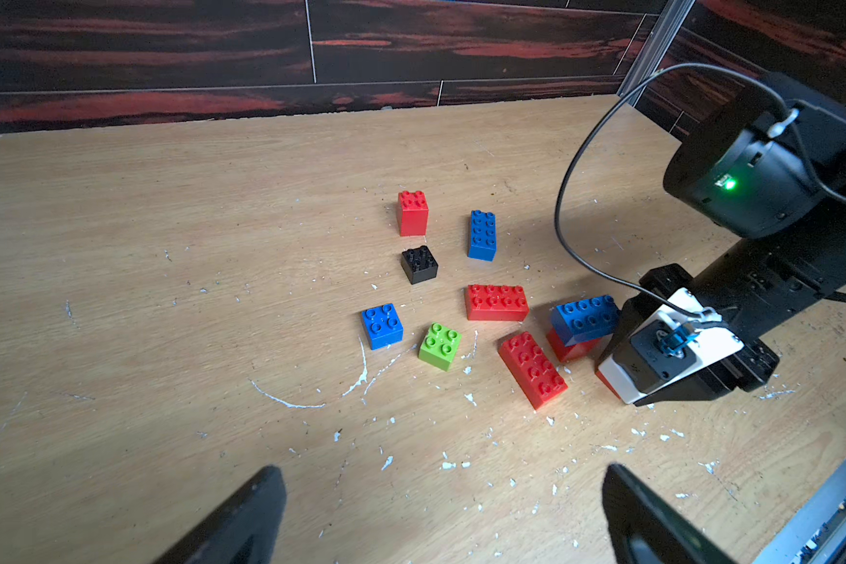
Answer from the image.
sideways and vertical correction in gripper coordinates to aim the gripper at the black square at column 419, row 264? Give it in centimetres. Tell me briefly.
Move the gripper 1.5 centimeters left and 4.6 centimeters down.
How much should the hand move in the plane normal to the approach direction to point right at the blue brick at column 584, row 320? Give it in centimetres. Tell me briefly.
Move 13.9 centimeters right and 6.9 centimeters down.
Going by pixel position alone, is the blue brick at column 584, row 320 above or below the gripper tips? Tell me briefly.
In the image, the blue brick at column 584, row 320 is above the gripper tips.
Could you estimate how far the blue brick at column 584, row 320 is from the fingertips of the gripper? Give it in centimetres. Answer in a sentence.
Measured from the fingertips, the blue brick at column 584, row 320 is 25.0 centimeters away.
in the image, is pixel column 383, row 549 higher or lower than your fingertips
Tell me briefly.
Pixel column 383, row 549 is lower in the image.
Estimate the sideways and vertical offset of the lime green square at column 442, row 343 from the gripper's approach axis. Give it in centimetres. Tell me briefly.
Shift 0.8 centimeters right and 9.0 centimeters down.
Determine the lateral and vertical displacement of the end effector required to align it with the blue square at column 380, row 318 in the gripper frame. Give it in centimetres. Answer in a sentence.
It's 5.0 centimeters left and 7.3 centimeters down in the gripper's frame.
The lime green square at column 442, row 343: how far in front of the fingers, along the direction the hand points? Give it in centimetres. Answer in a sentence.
The fingertips would draw even with the lime green square at column 442, row 343 after a forward move of 19.3 centimeters.
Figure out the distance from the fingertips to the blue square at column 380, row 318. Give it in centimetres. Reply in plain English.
Straight-line range from the fingertips to the blue square at column 380, row 318: 22.3 centimeters.
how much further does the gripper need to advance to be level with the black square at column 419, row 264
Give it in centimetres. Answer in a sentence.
In the pointing direction, the distance still to close between the jaws and the black square at column 419, row 264 is 27.0 centimeters.
